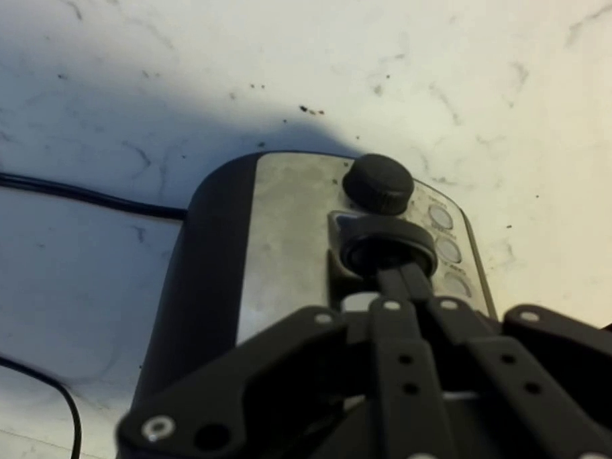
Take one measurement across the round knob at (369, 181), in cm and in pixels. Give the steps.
Actual size ≈ 2.9 cm
Edge pixels: (346, 174), (410, 195)
Size in pixels = sqrt((410 - 346)^2 + (195 - 174)^2) = 67 px
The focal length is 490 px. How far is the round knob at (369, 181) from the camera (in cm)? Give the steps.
Depth = focal length * actual size / size in pixels = 490 * 2.9 / 67 = 21.2 cm
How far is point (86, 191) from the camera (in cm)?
26.1
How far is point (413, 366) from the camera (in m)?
0.095
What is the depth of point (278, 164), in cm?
22.0
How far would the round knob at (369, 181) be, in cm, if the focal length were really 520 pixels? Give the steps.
Depth = focal length * actual size / size in pixels = 520 * 2.9 / 67 = 22.5 cm
